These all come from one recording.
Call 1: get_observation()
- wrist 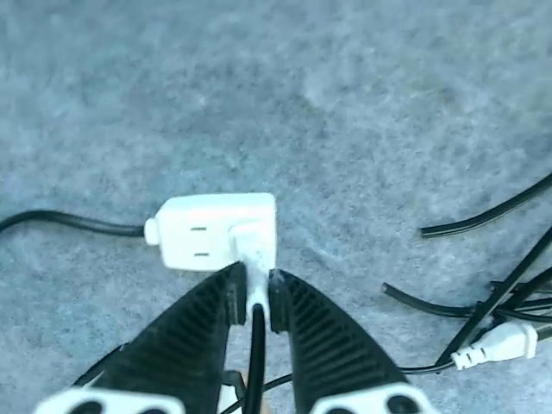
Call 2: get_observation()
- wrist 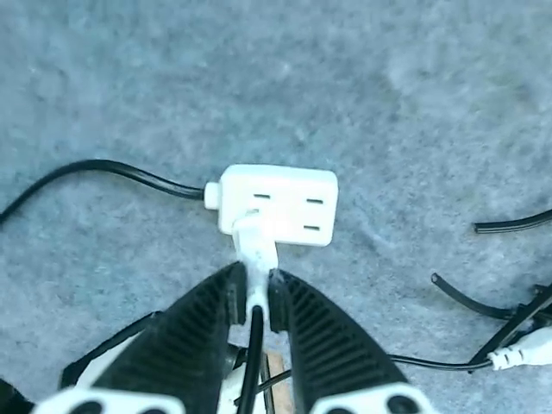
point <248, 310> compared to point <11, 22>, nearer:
Point <248, 310>
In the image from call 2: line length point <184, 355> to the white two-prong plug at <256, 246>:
62 mm
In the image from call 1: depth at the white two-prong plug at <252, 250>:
148 mm
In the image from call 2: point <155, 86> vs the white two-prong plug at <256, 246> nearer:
The white two-prong plug at <256, 246>
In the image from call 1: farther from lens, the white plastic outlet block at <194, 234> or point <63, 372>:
Point <63, 372>
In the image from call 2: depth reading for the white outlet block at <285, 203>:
164 mm
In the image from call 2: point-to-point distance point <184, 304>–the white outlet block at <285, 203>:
71 mm
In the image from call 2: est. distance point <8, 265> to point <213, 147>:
131 mm
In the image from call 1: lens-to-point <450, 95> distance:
159 mm
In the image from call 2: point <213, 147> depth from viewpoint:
177 mm
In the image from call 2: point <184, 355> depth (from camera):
89 mm
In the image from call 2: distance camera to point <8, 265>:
206 mm
